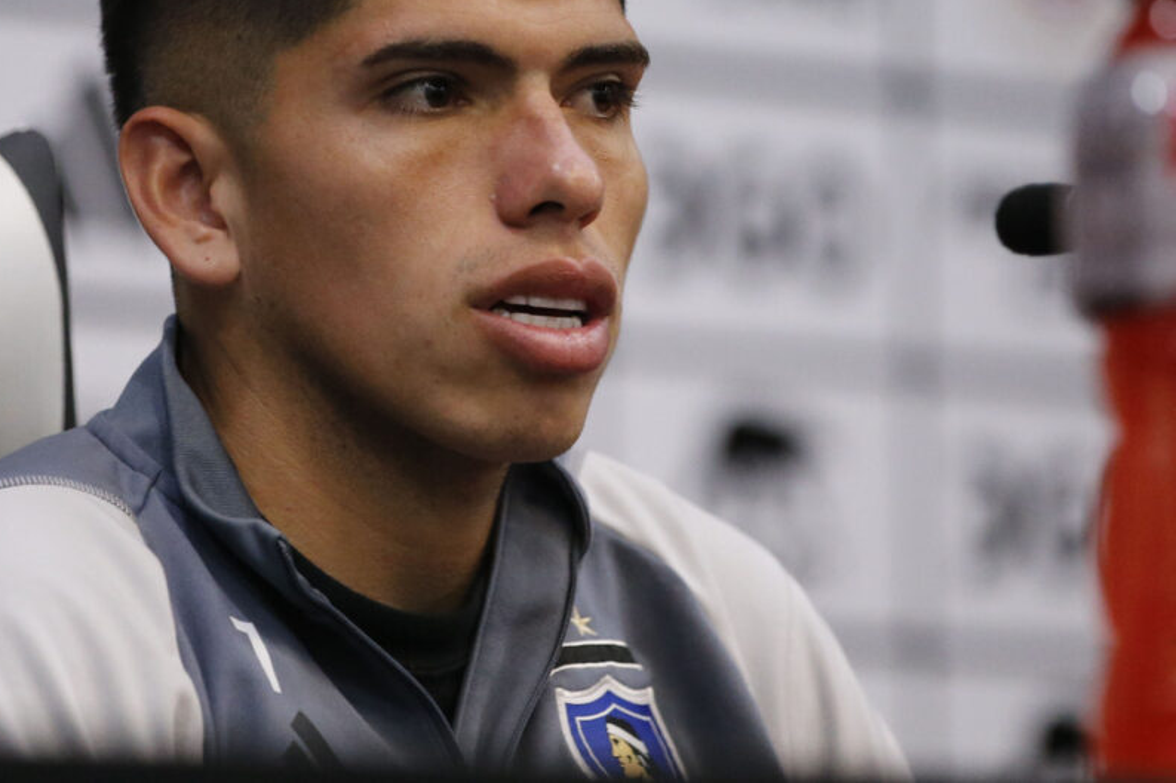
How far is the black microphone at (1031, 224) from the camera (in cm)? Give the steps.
Edges: (1033, 182), (1033, 257)
Actual span across the line of sight ≈ 2.2 cm
Span in pixels = 257 - 182 = 75 px
Focal length ≈ 8800 px
Distance from the camera = focal length * actual span / span in pixels = 8800 * 2.2 / 75 = 258.1 cm
